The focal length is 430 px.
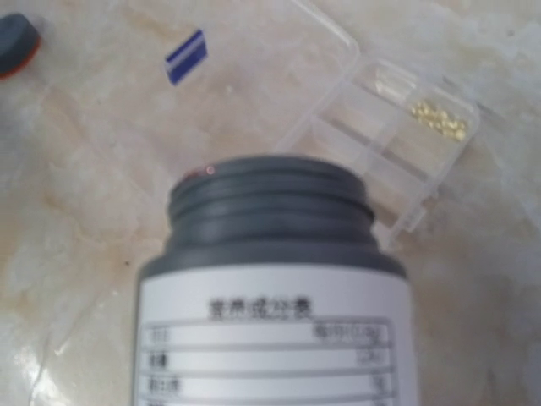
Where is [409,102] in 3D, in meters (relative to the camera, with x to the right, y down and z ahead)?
(0.073, -0.051, 0.211)

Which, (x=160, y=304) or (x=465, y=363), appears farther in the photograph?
(x=465, y=363)

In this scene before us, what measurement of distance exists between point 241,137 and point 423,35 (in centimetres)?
12.0

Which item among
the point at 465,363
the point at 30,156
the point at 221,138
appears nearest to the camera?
the point at 465,363

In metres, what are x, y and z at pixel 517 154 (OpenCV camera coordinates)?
(0.121, -0.024, 0.189)

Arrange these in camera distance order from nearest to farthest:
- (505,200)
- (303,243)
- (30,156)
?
1. (303,243)
2. (505,200)
3. (30,156)

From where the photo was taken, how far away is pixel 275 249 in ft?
0.20

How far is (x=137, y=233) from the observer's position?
208mm

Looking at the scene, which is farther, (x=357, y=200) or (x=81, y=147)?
(x=81, y=147)

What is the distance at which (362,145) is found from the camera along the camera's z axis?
0.675ft

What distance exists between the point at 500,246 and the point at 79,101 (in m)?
0.25

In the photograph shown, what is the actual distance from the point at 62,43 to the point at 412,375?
12.29 inches

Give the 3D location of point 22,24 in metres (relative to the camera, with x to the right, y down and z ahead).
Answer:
(-0.178, -0.130, 0.277)

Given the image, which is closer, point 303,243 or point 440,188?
point 303,243

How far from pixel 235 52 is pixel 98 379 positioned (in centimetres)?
19.1

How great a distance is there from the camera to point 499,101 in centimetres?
20.2

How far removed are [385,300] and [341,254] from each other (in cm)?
1.0

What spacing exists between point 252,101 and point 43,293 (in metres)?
0.15

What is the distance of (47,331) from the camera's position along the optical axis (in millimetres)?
194

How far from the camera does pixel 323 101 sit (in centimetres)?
22.0

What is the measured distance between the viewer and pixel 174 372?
0.06 meters

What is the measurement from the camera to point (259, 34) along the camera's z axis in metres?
0.25

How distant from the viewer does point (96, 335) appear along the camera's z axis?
0.620 feet
